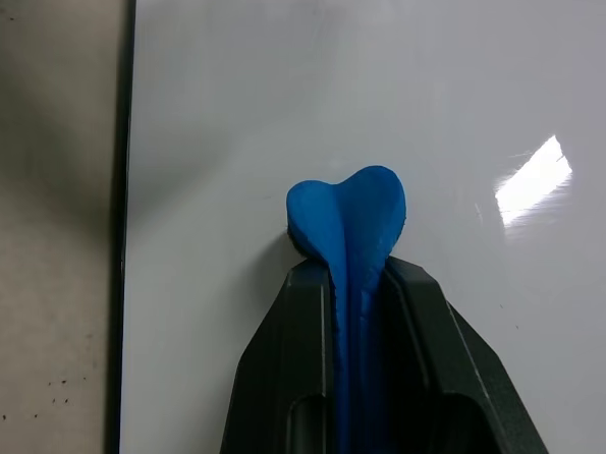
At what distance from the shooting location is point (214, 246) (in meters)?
0.115

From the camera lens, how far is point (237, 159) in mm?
127

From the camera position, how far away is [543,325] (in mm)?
97

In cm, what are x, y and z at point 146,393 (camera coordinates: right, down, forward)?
(-3.9, 4.2, 10.0)

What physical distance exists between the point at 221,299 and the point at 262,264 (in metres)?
0.014

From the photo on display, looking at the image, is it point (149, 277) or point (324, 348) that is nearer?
point (324, 348)

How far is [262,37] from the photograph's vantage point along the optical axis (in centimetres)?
14.9

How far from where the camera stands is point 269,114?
0.134 metres

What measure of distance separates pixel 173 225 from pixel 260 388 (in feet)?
0.233

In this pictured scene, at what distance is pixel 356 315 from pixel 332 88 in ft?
0.278

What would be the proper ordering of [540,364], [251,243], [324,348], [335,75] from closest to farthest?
[324,348], [540,364], [251,243], [335,75]

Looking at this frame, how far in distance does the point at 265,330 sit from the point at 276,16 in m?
0.128

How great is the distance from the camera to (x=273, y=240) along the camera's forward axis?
0.114 m

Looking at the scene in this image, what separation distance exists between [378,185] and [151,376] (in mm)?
75

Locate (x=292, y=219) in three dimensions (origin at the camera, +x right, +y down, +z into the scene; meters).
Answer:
(-0.002, -0.002, 0.098)

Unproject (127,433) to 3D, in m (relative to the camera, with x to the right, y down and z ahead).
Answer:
(-0.043, 0.051, 0.098)

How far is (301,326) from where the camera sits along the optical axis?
6.6cm

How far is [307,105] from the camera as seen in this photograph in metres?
0.134

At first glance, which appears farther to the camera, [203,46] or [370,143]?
[203,46]

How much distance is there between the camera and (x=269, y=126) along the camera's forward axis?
132mm

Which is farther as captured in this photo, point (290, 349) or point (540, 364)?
point (540, 364)

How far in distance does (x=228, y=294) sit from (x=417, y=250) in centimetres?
5.2

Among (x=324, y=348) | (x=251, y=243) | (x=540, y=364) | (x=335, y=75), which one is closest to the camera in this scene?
(x=324, y=348)
